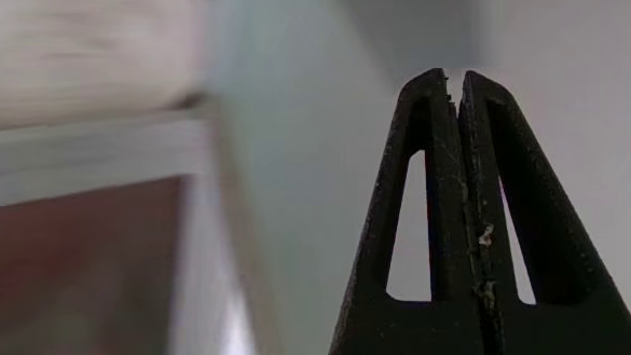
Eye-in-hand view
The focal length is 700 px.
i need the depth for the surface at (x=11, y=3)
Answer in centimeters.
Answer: 64.6 centimetres
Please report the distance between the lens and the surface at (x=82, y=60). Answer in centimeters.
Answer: 71.2 centimetres
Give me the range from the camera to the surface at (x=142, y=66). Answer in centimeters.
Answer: 73.8 centimetres
